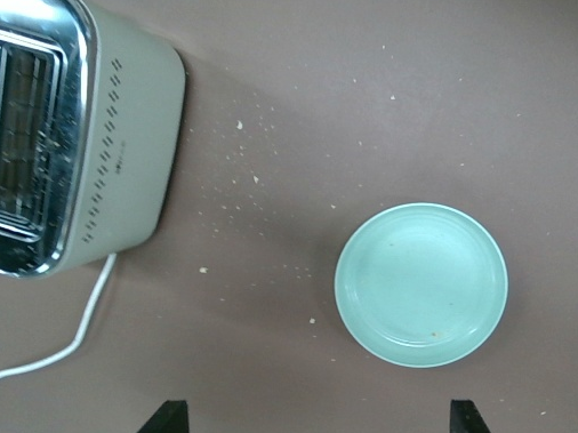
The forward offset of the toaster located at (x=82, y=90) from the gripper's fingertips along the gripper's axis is 7.8 in.
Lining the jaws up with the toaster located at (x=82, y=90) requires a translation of 7.9 in left and 6.5 in up.
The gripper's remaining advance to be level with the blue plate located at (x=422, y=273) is 14.4 in.
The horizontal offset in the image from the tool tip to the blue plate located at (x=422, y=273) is 3.8 in right.
